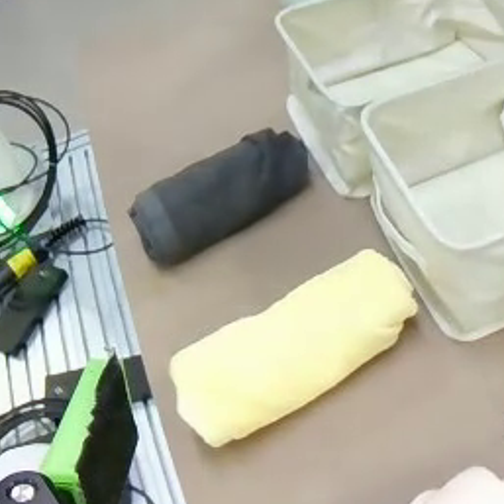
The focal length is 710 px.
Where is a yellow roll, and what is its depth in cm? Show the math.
Location: (271, 361)
Opposite edges: (179, 412), (411, 285)
Size in pixels = √((411 - 179)² + (412 - 285)²) = 264 px
Actual size ≈ 23.7 cm
Distance = focal length × actual size / size in pixels = 710 × 23.7 / 264 = 63.7 cm
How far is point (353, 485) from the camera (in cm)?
57.0
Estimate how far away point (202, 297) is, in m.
0.742
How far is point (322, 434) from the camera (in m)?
0.610
